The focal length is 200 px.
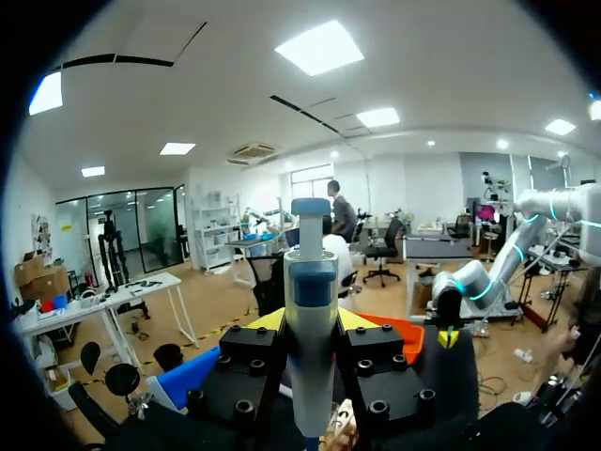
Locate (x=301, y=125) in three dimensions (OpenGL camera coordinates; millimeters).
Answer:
(-131, 1828, -2974)

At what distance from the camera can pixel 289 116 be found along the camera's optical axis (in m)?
2.60

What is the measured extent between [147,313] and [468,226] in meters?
6.47

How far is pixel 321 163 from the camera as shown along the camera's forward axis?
543.5cm

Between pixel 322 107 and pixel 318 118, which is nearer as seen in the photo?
pixel 322 107

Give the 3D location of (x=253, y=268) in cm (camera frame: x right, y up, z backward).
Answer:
(-43.1, -25.4, -146.3)

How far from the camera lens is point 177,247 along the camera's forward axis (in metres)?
4.97

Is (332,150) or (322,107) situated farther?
(332,150)

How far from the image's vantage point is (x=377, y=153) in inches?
180.66

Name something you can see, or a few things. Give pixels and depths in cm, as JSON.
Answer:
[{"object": "pipette", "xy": [310, 282], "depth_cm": 7.6}]

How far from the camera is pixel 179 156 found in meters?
3.30

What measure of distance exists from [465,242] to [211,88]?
5437 millimetres

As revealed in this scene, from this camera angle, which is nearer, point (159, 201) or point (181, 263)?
point (159, 201)

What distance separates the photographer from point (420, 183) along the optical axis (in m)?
4.45

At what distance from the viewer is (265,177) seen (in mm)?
6025

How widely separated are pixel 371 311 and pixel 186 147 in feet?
12.82

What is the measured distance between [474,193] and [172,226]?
8.39 metres

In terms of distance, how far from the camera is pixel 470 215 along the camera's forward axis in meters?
3.62
